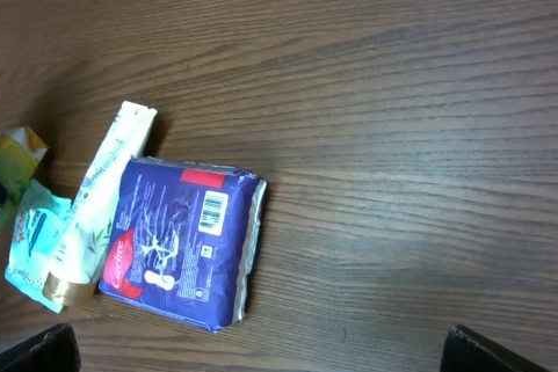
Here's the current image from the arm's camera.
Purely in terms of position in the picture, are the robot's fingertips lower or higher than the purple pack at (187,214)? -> Lower.
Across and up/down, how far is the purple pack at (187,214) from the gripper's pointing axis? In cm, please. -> Left 5.7 centimetres; down 5.9 centimetres.
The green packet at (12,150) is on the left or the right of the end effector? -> Left.
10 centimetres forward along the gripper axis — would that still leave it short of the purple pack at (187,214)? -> Yep.
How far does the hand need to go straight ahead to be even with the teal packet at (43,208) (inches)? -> ~11.5 inches.
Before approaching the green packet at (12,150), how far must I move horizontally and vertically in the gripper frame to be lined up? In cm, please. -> Left 26.2 centimetres; down 3.8 centimetres.
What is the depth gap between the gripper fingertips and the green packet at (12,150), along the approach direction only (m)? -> ~0.311 metres.
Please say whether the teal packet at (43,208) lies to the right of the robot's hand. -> Nope.
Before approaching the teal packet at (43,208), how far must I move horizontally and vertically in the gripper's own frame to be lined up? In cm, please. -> Left 23.2 centimetres; down 9.7 centimetres.
